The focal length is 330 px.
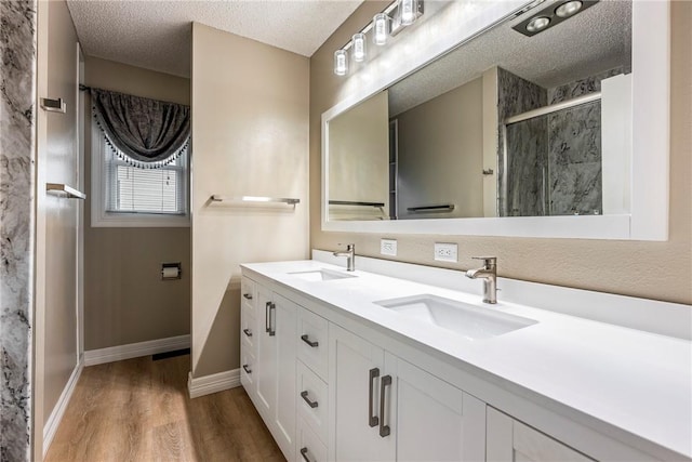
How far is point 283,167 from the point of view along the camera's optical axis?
251 cm

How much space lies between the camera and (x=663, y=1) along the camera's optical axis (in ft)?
2.74

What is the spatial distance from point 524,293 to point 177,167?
9.70ft

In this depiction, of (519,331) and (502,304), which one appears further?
(502,304)

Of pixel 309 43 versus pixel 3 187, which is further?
pixel 309 43

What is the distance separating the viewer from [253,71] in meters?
2.40

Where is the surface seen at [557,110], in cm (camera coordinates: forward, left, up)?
(108, -68, 39)

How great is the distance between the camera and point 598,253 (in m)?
0.97

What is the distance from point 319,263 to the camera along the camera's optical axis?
2.37m

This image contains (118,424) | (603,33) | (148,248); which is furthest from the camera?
(148,248)

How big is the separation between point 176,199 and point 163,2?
1.55m

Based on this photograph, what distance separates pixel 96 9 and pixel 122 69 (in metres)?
0.76

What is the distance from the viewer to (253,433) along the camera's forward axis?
5.91 feet

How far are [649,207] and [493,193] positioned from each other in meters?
0.47

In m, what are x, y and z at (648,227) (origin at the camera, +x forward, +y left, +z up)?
(0.86, -0.77, 0.01)

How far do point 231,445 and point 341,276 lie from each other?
1.02 metres

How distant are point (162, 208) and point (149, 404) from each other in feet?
5.22

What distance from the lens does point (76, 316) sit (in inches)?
94.4

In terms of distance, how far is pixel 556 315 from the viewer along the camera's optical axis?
1005 mm

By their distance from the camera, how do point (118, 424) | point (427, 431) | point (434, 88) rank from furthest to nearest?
point (118, 424)
point (434, 88)
point (427, 431)

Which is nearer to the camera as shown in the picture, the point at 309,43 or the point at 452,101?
the point at 452,101

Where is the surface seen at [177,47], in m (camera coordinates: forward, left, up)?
(2.52, 1.27, 1.38)

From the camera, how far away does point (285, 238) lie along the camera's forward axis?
2523 mm
